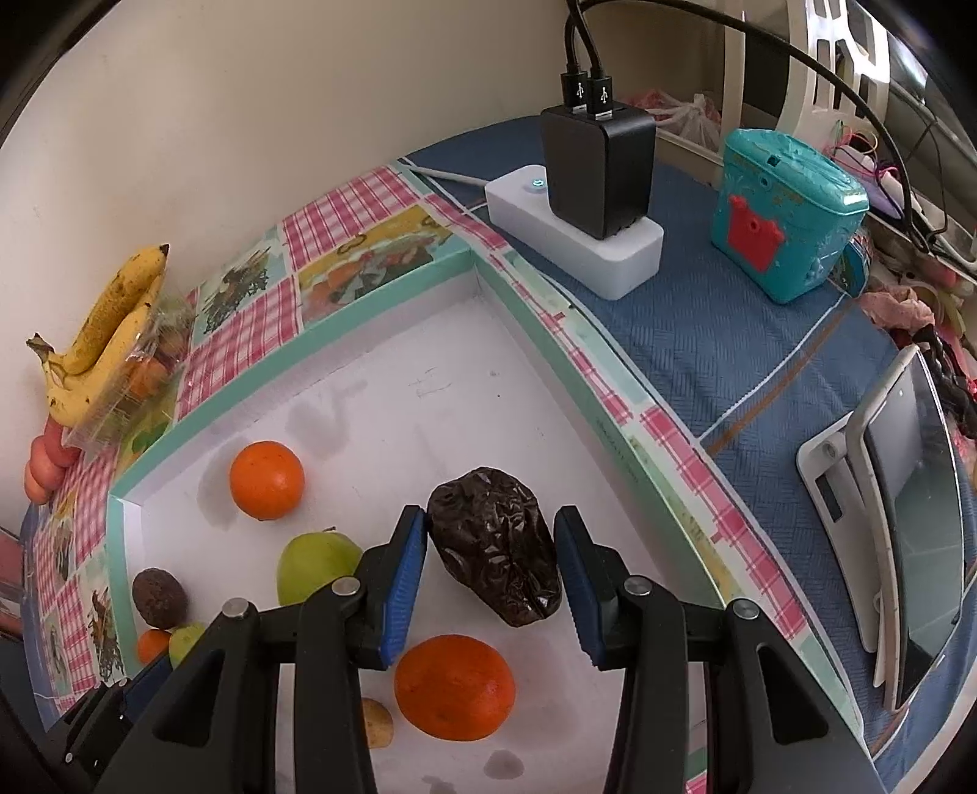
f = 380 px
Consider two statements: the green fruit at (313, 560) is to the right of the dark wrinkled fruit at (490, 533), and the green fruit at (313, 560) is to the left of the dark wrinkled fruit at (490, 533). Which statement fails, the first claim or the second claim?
the first claim
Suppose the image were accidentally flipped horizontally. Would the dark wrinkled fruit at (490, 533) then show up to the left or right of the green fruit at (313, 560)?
left
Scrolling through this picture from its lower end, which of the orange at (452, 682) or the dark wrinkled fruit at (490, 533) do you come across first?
the orange
